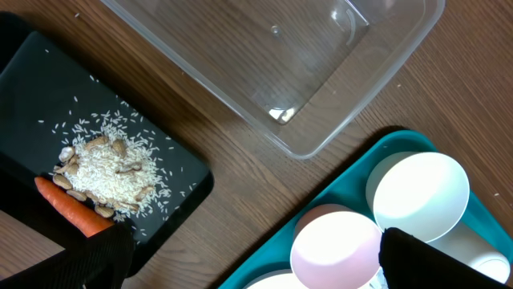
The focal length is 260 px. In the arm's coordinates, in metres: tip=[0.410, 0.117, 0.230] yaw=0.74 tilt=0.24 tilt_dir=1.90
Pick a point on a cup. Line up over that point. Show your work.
Cup: at (418, 189)
Where the gripper would land: (238, 128)
Gap right in the image ~ 0.239 m
Gap up in the image ~ -0.080 m
Image right, in the arm's axes = (cos(yaw), sin(yaw)) = (cos(0.74), sin(0.74)) = (0.738, 0.674)
Image up, in the arm's axes = (-sin(yaw), cos(yaw)) = (-0.674, 0.738)
Move = gap right * image right + gap up * image up = 0.239 * (0.738, 0.674) + (-0.080) * (-0.674, 0.738) = (0.230, 0.102) m
New position = tip + move = (0.410, 0.117) + (0.230, 0.102) = (0.640, 0.219) m
Length of the move = sqrt(0.230**2 + 0.102**2) = 0.252 m
Lined up to begin with (within 0.02 m)? 0.252 >= 0.02, so no
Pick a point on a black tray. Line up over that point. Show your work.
Black tray: at (43, 79)
Where the gripper would land: (238, 128)
Gap right in the image ~ -0.217 m
Gap up in the image ~ 0.057 m
Image right, in the arm's axes = (cos(yaw), sin(yaw)) = (cos(0.74), sin(0.74)) = (0.738, 0.674)
Image up, in the arm's axes = (-sin(yaw), cos(yaw)) = (-0.674, 0.738)
Move = gap right * image right + gap up * image up = -0.217 * (0.738, 0.674) + 0.057 * (-0.674, 0.738) = (-0.199, -0.104) m
New position = tip + move = (0.410, 0.117) + (-0.199, -0.104) = (0.211, 0.013) m
Length of the move = sqrt((-0.199)**2 + (-0.104)**2) = 0.225 m
Lined up to begin with (within 0.02 m)? 0.225 >= 0.02, so no
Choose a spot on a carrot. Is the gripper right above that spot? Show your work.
Carrot: at (88, 221)
Where the gripper would land: (238, 128)
Gap right in the image ~ -0.183 m
Gap up in the image ~ -0.110 m
Image right, in the arm's axes = (cos(yaw), sin(yaw)) = (cos(0.74), sin(0.74)) = (0.738, 0.674)
Image up, in the arm's axes = (-sin(yaw), cos(yaw)) = (-0.674, 0.738)
Move = gap right * image right + gap up * image up = -0.183 * (0.738, 0.674) + (-0.110) * (-0.674, 0.738) = (-0.061, -0.205) m
New position = tip + move = (0.410, 0.117) + (-0.061, -0.205) = (0.349, -0.088) m
Length of the move = sqrt((-0.061)**2 + (-0.205)**2) = 0.214 m
Lined up (within 0.02 m)? 0.214 >= 0.02, so no
